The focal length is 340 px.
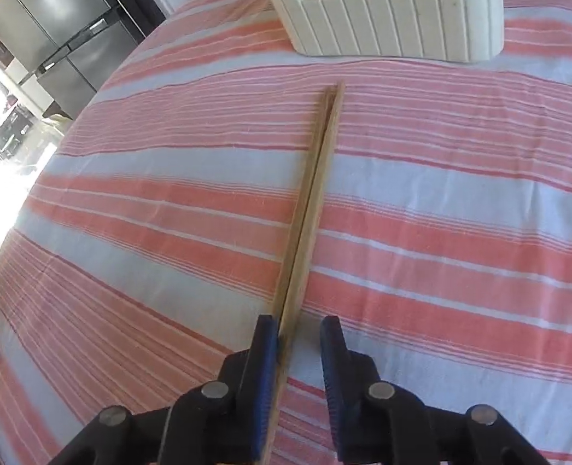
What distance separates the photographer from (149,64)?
1.179ft

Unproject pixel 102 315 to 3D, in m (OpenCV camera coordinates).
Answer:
(-0.112, 0.050, 0.179)

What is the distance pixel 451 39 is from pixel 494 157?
8.4cm

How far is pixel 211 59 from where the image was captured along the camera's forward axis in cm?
28.8

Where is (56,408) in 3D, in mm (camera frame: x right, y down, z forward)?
(-149, 112, 157)

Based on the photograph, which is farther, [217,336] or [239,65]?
[239,65]

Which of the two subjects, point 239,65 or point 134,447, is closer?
point 134,447

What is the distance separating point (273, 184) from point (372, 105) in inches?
2.83

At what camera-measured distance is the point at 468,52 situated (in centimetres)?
16.0

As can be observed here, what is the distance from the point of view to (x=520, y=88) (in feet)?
0.466

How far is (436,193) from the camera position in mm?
136

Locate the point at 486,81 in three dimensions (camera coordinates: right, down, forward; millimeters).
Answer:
(114, -88, 154)

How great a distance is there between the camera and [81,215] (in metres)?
0.246

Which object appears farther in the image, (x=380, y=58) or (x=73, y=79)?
(x=73, y=79)

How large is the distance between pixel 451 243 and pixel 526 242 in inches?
1.29

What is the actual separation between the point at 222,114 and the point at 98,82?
1.154 meters

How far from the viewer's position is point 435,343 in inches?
4.22

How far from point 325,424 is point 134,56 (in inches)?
20.46

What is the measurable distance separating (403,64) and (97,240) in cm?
24.2

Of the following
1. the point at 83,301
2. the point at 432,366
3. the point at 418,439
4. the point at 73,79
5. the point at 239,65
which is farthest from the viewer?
the point at 73,79

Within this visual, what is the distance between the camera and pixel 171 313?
16.0 cm

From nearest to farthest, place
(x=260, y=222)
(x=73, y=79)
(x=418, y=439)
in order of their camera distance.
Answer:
(x=418, y=439)
(x=260, y=222)
(x=73, y=79)

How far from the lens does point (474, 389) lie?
9.3 centimetres
